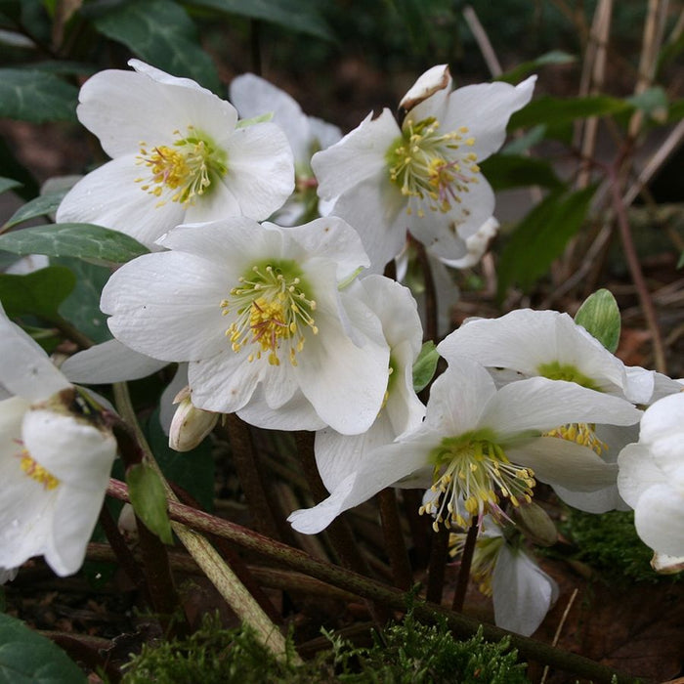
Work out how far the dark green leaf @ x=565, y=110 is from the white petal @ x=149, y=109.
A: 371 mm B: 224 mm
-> B
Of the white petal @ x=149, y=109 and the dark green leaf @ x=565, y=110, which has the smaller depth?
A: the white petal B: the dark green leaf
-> A
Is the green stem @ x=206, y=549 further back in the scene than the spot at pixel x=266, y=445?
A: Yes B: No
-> B
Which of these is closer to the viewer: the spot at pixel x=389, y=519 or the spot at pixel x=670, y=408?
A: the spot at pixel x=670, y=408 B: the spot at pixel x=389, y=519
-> A
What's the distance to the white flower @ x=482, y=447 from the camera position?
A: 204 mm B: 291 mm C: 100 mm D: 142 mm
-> B
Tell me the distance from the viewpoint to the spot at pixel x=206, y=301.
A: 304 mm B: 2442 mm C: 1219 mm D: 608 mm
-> A
